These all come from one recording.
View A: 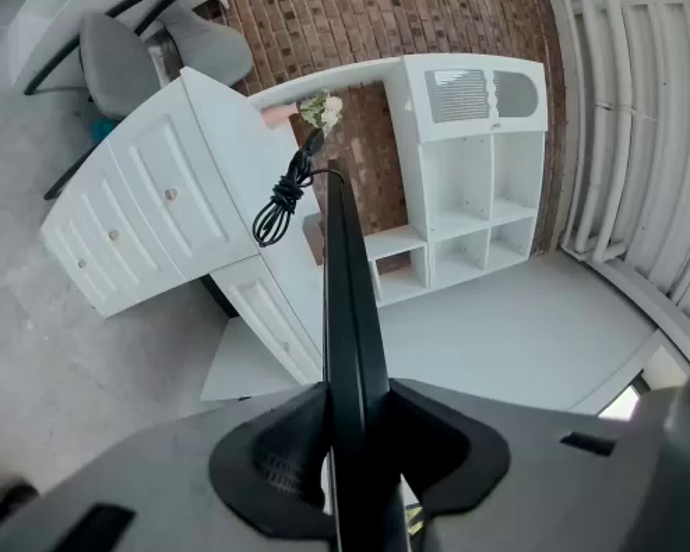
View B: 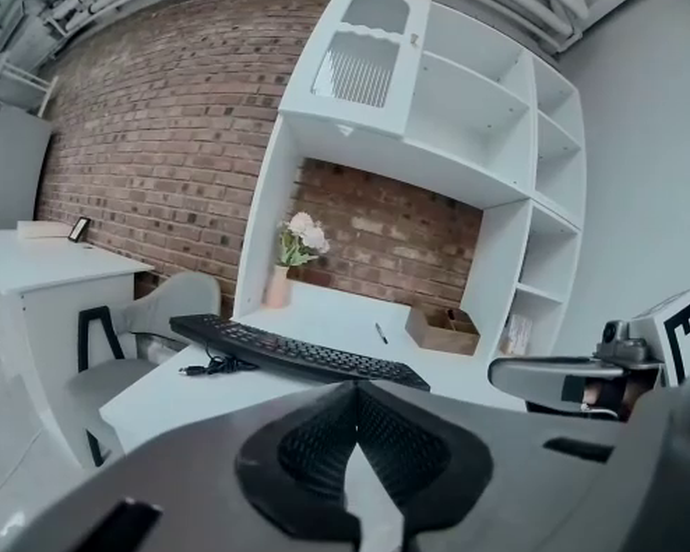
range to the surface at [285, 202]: 648 mm.
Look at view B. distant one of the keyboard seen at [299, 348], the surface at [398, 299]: The surface at [398, 299].
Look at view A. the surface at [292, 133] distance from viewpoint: 802 mm.
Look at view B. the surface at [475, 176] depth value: 501 mm.
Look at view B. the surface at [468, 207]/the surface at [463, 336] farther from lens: The surface at [468, 207].
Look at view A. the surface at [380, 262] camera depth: 1258 mm.
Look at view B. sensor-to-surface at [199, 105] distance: 691 mm.
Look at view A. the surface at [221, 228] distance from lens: 417 mm.
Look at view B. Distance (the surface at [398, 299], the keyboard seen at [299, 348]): 547 mm.
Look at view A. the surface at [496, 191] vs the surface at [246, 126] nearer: The surface at [246, 126].
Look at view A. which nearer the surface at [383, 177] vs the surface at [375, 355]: The surface at [375, 355].
